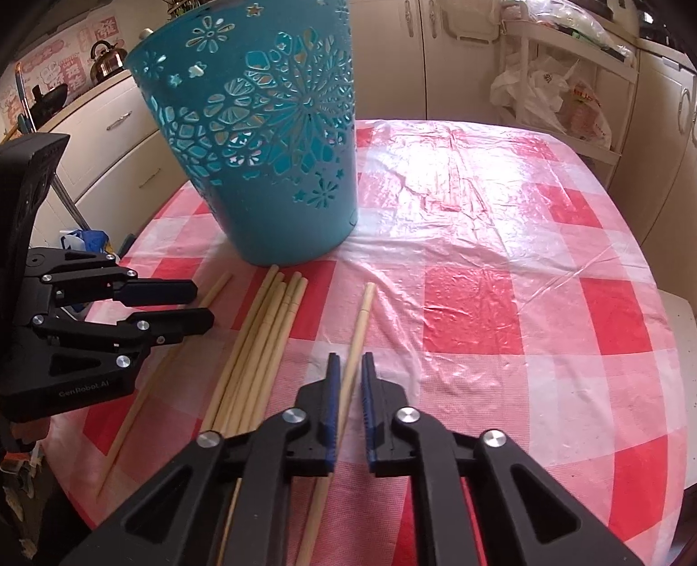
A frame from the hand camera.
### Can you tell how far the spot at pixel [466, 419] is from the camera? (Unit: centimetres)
10.4 cm

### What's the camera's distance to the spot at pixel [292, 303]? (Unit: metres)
0.157 m

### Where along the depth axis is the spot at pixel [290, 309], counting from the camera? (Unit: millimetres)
155 mm

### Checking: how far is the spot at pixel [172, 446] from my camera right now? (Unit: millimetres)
110 mm

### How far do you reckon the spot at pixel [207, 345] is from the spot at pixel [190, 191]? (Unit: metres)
0.225 m

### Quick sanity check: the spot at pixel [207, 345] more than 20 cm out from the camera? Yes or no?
no

